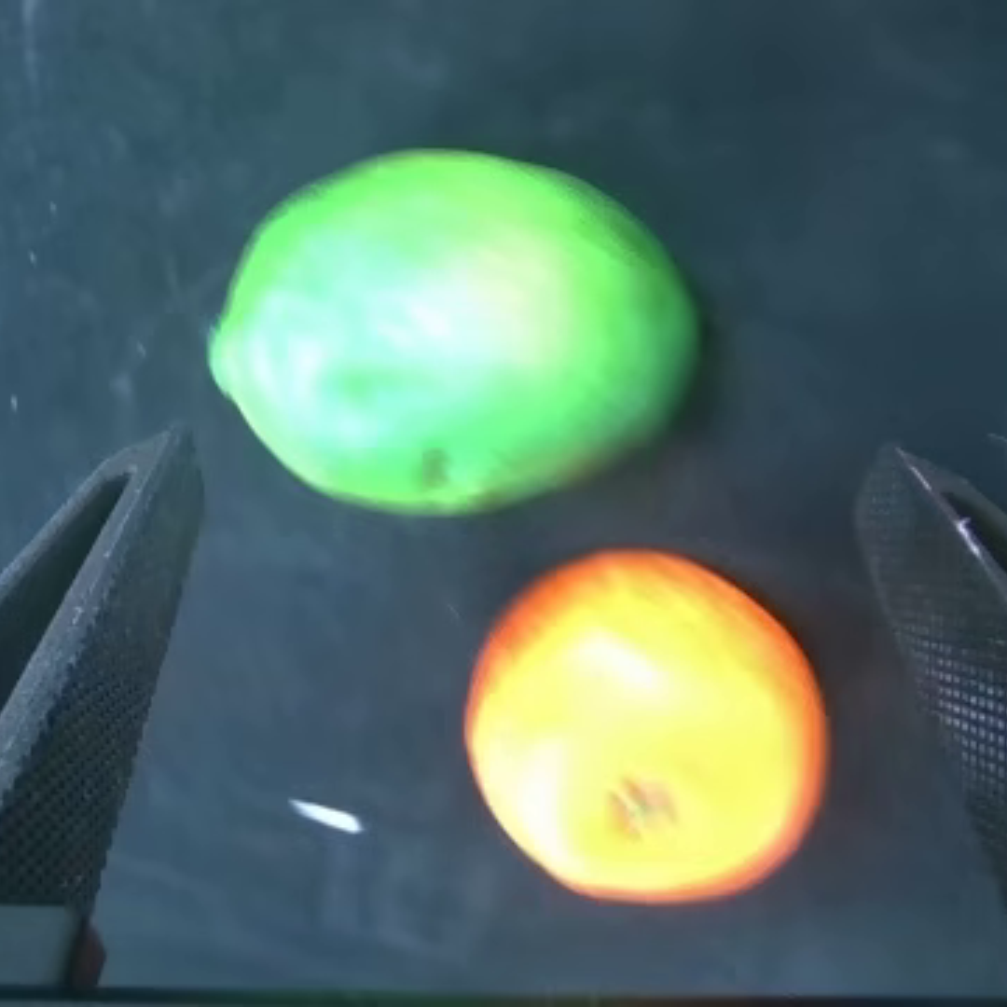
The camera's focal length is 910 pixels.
The green fruit at <457, 334> is roughly 0.08 m across.
Given the green fruit at <457, 334> and the orange at <644, 703>, the farther one from the lens is the orange.
